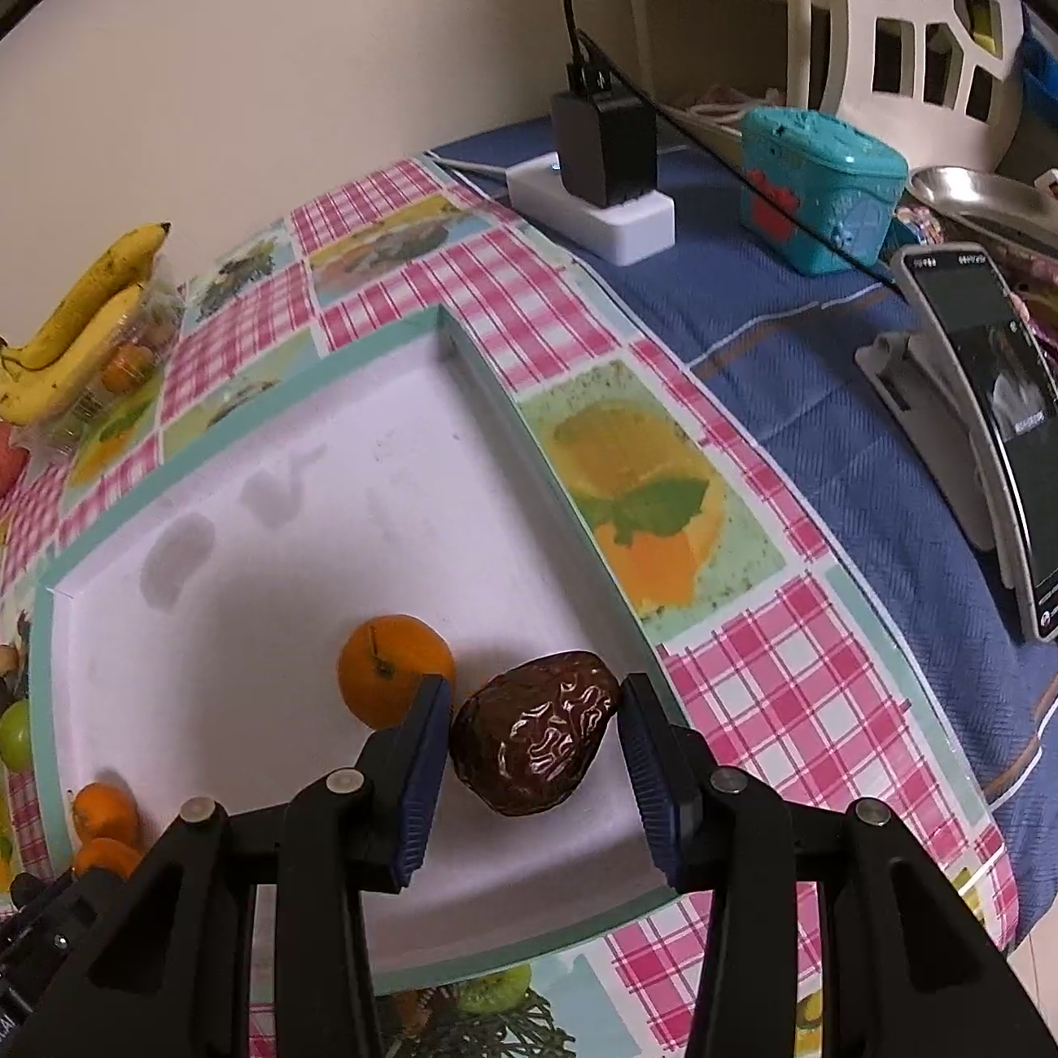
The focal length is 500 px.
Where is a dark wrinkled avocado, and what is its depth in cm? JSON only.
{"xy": [525, 740], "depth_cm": 10.6}
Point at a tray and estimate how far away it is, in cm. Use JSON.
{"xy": [380, 483], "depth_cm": 19.8}
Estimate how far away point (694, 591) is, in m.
0.162
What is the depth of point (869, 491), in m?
0.160
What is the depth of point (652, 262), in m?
0.231
